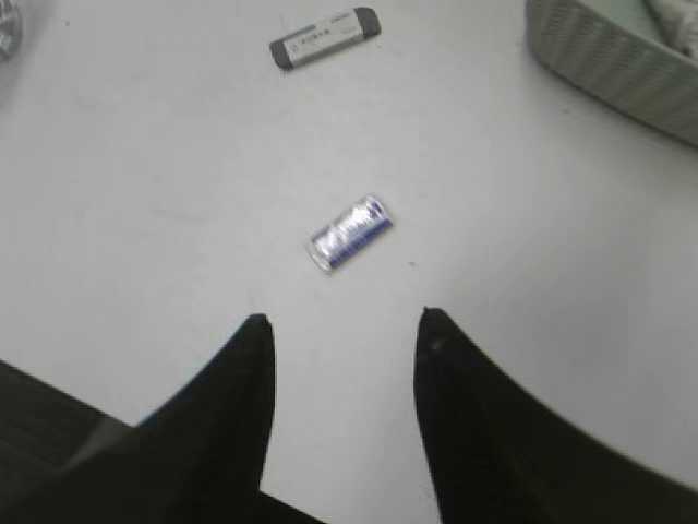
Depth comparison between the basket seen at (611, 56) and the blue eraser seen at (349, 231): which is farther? The blue eraser
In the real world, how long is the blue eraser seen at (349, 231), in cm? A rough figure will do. Approx. 5 centimeters
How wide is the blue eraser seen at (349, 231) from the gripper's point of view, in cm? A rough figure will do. Approx. 2 centimeters
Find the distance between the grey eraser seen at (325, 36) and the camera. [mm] Approx. 308 millimeters
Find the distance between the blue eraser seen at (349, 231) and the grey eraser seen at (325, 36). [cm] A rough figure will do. Approx. 11 centimeters
